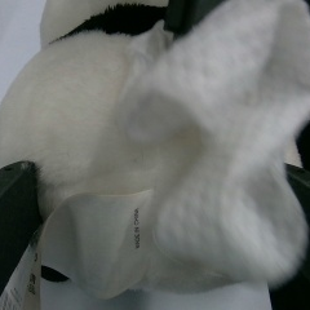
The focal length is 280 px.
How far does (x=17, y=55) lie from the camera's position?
241mm

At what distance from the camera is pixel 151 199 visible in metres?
0.073

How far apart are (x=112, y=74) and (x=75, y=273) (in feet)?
0.215

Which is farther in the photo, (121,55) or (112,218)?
(121,55)

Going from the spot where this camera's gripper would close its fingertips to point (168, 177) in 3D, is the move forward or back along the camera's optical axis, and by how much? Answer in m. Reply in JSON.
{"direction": "back", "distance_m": 0.031}

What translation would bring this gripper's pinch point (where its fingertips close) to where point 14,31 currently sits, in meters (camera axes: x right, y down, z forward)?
(-0.132, -0.125, 0.140)

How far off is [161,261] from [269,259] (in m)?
0.031

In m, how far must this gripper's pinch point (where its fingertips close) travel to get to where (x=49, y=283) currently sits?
0.107

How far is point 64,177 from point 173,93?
0.128ft

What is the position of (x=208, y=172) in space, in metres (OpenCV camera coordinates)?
(0.013, 0.004, 0.071)

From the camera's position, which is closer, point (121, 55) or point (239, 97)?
point (239, 97)

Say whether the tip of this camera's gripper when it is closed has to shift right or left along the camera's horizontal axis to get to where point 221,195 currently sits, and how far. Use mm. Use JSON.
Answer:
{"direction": "right", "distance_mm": 18}

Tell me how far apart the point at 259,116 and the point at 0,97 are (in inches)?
8.49

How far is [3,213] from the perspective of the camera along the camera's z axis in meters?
0.065

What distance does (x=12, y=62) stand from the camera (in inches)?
9.27

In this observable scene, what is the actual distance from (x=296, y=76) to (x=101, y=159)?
0.054 m

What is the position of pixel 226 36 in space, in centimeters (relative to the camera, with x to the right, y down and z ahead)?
(1.5, -2.5, 6.2)

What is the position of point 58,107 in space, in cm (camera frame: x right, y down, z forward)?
(-3.3, -1.6, 9.3)

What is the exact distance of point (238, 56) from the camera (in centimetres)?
6.3

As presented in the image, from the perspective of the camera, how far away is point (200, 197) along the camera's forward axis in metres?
0.071

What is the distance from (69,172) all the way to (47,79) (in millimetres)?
32

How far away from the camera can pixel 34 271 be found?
77mm

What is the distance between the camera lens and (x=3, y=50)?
0.786 ft

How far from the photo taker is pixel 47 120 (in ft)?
0.272
